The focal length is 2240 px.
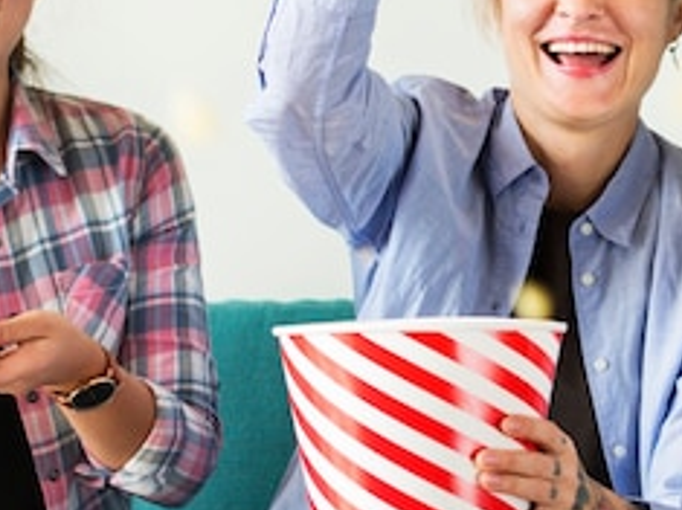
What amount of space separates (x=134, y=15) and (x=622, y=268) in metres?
0.93

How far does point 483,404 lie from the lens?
56.6 inches

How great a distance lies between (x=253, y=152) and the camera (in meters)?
2.71

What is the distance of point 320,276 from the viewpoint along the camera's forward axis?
271 cm

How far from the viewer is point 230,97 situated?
8.85 feet

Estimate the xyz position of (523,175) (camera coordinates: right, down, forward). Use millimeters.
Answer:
(162, -71, 1980)

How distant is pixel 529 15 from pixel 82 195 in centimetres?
42

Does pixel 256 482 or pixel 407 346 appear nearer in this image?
pixel 407 346

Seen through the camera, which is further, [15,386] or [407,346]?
[15,386]

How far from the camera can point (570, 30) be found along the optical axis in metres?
1.92

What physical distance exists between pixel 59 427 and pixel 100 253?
160 millimetres

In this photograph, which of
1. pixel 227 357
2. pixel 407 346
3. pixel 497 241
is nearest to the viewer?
pixel 407 346

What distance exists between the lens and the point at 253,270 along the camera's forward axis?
2707mm

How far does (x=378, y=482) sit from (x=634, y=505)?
14.0 inches

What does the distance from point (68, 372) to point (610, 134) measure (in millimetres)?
565

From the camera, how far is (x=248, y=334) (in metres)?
2.38

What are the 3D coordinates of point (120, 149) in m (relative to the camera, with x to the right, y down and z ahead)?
(-0.19, -0.09, 2.00)

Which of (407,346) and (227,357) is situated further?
(227,357)

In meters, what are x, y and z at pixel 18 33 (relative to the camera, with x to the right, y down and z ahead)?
(-0.28, -0.19, 1.98)

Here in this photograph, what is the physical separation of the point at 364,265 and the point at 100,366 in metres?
0.35

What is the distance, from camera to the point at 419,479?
1.44 metres

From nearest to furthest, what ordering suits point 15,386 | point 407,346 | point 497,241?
point 407,346 → point 15,386 → point 497,241

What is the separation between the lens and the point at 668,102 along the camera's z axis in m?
2.75
